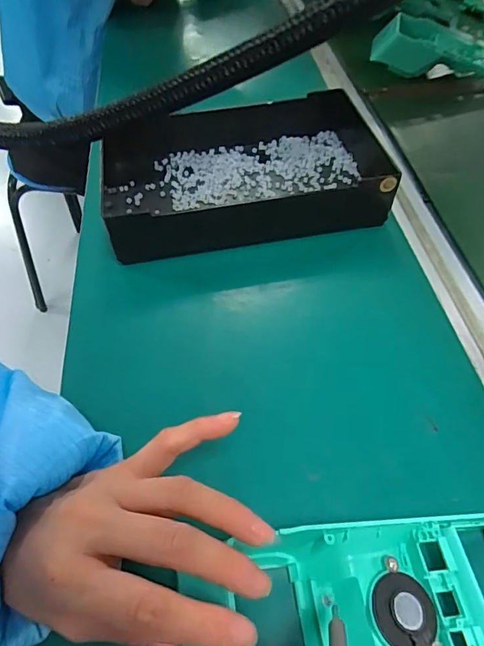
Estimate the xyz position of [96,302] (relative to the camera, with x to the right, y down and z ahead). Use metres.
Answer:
(-0.125, -0.018, 0.390)

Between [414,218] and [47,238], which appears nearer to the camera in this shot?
[414,218]

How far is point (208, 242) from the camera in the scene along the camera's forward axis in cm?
40.3

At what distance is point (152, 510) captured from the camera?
0.20 meters

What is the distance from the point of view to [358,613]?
229 millimetres

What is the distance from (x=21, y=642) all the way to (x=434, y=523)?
0.22 meters

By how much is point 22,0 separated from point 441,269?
815 millimetres

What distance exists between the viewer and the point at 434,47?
0.59 meters

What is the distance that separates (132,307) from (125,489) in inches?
7.96

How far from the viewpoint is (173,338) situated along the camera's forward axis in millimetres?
384

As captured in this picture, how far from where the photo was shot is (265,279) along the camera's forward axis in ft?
1.30

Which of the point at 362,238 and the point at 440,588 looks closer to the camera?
the point at 440,588

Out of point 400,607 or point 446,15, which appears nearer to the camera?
point 400,607

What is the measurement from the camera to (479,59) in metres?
0.59

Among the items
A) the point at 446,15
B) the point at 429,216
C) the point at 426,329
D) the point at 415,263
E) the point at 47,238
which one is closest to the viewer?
the point at 426,329

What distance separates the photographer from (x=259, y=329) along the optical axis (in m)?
0.37

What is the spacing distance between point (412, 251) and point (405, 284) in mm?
43

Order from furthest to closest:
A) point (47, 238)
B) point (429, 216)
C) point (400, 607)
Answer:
point (47, 238) → point (429, 216) → point (400, 607)

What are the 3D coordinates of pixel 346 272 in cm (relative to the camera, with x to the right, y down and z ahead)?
(9.1, -4.4, 39.1)

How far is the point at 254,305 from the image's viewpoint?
37.8 cm

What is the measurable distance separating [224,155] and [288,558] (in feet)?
1.28

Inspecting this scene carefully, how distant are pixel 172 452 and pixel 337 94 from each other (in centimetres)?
40.9

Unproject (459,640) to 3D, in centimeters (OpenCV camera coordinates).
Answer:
(10.5, 15.4, 22.1)
